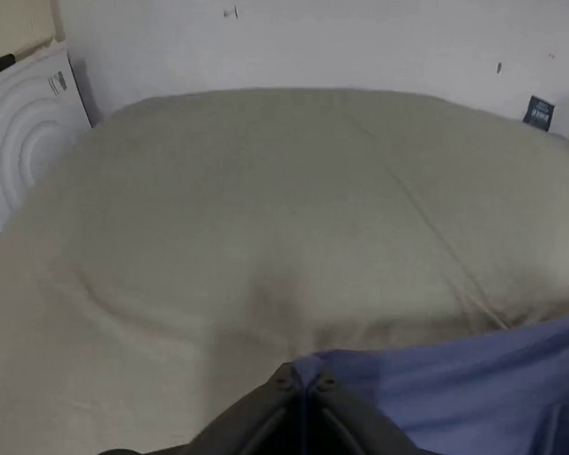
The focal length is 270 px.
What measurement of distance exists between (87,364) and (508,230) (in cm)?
55.4

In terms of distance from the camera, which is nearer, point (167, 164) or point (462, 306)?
point (462, 306)

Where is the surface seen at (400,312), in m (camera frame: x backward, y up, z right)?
(-0.226, -0.080, 0.110)

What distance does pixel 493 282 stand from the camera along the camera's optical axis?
0.781ft

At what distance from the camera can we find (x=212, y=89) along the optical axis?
0.866m

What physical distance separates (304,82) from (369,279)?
805 mm

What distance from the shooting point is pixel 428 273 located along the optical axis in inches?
10.03

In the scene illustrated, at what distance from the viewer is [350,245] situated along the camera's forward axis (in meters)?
0.288

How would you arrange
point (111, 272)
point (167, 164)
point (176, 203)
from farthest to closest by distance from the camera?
1. point (167, 164)
2. point (176, 203)
3. point (111, 272)

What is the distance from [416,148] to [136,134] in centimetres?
64.3

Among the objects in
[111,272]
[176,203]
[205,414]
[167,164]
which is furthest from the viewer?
[167,164]

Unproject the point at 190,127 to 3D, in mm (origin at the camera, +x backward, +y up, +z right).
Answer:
(-570, 236, -220)

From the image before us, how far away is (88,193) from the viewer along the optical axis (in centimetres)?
40.8

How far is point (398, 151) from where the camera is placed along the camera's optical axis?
448 millimetres

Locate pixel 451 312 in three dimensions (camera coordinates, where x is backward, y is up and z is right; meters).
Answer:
(-0.220, -0.082, 0.167)

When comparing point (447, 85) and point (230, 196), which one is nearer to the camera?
point (230, 196)

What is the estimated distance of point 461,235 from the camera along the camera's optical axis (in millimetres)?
291

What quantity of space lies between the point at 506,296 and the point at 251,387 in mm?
290

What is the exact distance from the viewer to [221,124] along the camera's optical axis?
56.4 centimetres

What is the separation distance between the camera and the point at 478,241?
0.927 ft

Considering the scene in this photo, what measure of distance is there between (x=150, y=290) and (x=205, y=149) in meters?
0.302

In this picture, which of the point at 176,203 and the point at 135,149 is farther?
the point at 135,149

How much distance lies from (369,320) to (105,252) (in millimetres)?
330
